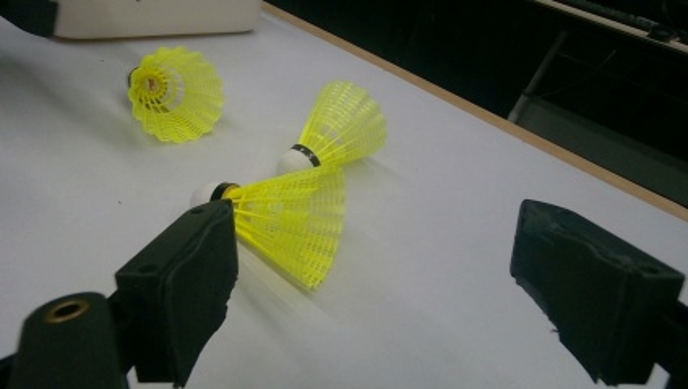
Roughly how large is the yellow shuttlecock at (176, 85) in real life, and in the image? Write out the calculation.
Real size ≈ 6.6 cm
Edges: (176, 47), (176, 141)
Size in the image = 141 - 47 = 94 px
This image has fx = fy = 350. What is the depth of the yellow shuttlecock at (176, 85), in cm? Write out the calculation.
Depth = focal length · real size / size in the image = 350 · 6.6 / 94 = 24.6 cm
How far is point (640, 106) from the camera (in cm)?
133.8
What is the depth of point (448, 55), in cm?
158.6
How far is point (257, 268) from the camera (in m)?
0.186
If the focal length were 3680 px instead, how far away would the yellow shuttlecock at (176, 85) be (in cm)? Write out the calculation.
Depth = focal length · real size / size in the image = 3680 · 6.6 / 94 = 258.4 cm
